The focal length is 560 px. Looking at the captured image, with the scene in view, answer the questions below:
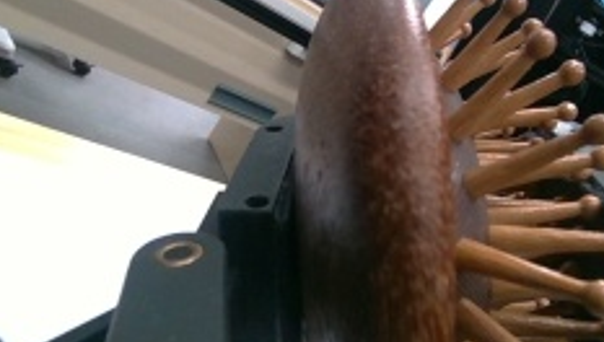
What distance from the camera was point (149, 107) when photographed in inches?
90.81

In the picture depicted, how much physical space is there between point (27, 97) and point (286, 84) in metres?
0.832

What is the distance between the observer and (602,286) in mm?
73

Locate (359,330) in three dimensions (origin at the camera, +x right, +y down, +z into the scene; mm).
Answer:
(7, 18, 66)

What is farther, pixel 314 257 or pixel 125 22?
pixel 125 22

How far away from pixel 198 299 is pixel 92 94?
7.263ft

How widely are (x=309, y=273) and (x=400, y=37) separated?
0.110 feet

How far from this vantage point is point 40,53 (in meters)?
2.162

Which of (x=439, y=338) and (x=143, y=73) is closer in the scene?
(x=439, y=338)

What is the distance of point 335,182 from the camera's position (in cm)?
7.0

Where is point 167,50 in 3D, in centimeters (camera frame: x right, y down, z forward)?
(-35.5, -32.4, 152.8)

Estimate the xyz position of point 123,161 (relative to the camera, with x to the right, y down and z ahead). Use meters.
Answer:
(-0.165, -0.010, 0.546)

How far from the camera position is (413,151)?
67 mm

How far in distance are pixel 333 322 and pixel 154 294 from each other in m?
0.021

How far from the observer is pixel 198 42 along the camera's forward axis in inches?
60.51

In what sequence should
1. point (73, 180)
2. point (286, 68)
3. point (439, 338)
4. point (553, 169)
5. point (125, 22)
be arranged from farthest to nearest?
point (286, 68) > point (125, 22) > point (73, 180) > point (553, 169) > point (439, 338)

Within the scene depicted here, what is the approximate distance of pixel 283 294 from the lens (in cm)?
8.5

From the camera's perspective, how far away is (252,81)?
1.660 metres

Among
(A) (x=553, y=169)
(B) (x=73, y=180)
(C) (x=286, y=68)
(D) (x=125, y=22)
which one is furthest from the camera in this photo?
(C) (x=286, y=68)

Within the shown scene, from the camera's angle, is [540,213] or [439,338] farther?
[540,213]

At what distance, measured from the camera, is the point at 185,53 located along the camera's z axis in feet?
5.068

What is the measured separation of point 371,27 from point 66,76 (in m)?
2.243

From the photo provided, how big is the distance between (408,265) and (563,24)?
161.9 cm
